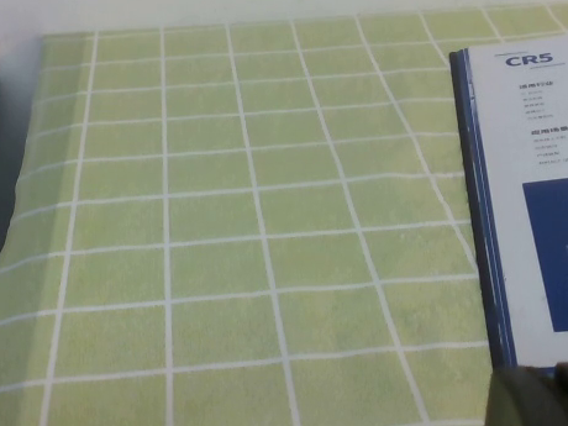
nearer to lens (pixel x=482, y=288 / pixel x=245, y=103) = Pixel x=482, y=288
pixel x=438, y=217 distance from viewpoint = 412 mm
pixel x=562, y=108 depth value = 477 mm
